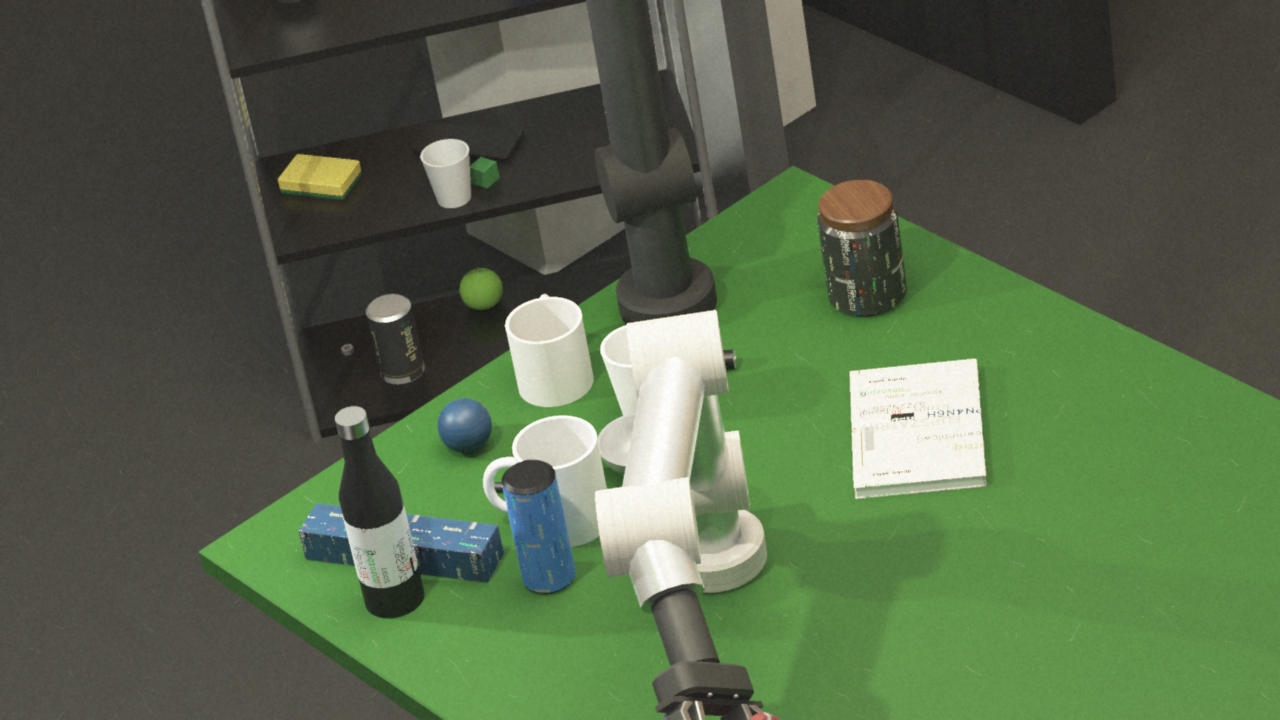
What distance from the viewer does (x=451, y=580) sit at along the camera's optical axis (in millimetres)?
3685

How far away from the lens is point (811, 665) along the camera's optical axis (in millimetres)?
3507

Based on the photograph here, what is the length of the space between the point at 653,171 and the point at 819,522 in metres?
0.43

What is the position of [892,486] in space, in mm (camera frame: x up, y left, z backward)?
(-126, -251, -3686)

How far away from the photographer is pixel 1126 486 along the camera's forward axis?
143.67 inches

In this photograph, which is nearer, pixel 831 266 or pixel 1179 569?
pixel 1179 569

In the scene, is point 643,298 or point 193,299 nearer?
point 643,298

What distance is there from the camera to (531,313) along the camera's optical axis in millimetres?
3907

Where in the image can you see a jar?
(861, 248)

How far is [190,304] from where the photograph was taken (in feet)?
18.65

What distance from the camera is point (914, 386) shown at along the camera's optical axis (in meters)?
3.80

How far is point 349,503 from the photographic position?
3574mm

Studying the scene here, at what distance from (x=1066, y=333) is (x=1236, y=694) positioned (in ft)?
1.92

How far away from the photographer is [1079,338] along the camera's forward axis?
3851 mm

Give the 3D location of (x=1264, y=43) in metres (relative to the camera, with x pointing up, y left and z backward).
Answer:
(0.498, -0.982, -5.829)

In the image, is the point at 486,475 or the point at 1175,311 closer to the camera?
the point at 486,475

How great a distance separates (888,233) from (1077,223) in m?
1.69

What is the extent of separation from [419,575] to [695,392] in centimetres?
45.8

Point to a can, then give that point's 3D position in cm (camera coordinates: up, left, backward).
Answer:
(538, 526), at (-16.1, 9.8, -359.1)
